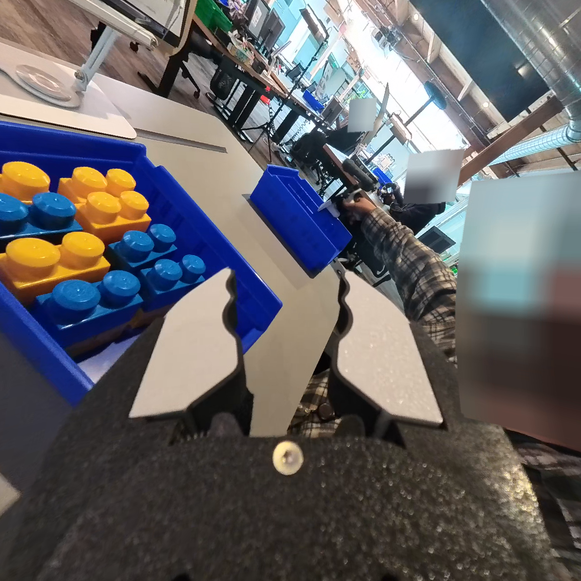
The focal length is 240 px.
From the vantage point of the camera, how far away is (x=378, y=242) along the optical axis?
0.714 metres

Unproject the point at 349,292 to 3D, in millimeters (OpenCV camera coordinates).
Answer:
(26, 1, 107)

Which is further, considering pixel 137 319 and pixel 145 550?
pixel 137 319

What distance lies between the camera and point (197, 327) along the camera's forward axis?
0.086 metres

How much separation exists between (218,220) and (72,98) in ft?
0.979

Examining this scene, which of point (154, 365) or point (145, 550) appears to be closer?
point (145, 550)

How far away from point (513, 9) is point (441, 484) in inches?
170.54

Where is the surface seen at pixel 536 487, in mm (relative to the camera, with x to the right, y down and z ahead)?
(256, 206, 254)

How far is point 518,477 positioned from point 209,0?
2816 mm

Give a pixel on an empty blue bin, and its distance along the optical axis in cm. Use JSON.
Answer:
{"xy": [298, 220], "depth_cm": 62.9}

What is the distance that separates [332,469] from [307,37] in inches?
271.39

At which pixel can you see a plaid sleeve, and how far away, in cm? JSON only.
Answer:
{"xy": [408, 260], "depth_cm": 64.9}

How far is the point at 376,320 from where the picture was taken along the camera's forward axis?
9.2 cm

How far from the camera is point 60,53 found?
1652 millimetres

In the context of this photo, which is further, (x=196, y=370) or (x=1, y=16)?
(x=1, y=16)

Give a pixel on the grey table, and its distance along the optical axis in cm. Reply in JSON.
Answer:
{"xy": [195, 126], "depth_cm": 69.2}

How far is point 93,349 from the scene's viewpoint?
24.7 cm

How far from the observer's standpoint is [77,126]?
391 millimetres

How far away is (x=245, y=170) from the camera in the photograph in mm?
764

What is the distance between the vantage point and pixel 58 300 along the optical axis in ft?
0.556
